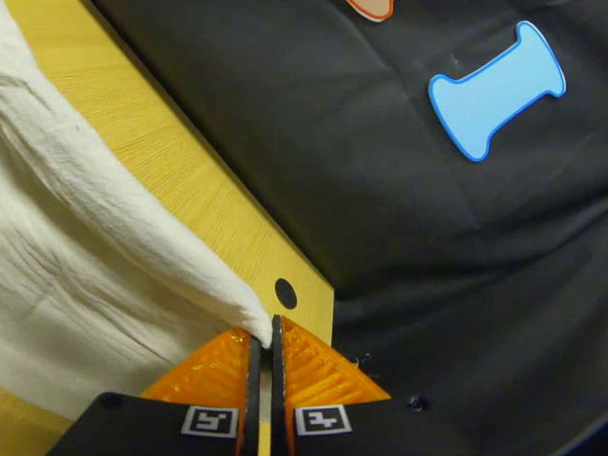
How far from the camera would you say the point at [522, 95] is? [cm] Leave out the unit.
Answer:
38.8
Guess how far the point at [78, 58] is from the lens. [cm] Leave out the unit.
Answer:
27.5
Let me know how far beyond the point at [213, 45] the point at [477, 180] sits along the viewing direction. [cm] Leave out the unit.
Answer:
11.8
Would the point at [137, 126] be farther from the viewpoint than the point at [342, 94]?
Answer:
no
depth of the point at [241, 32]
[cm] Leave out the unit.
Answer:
35.1
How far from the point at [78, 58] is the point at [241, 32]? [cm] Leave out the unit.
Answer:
23.7
